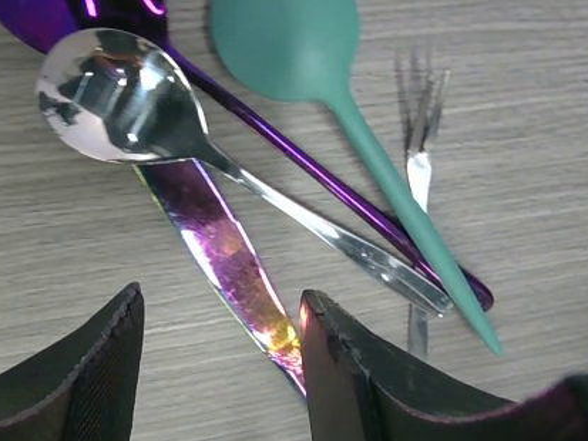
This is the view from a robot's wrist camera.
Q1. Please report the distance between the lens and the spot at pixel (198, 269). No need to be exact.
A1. 19cm

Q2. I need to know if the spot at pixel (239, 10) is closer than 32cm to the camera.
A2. Yes

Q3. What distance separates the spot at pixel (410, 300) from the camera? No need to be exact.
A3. 22cm

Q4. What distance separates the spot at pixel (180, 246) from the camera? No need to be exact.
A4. 19cm

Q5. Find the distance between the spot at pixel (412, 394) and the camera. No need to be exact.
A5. 8cm

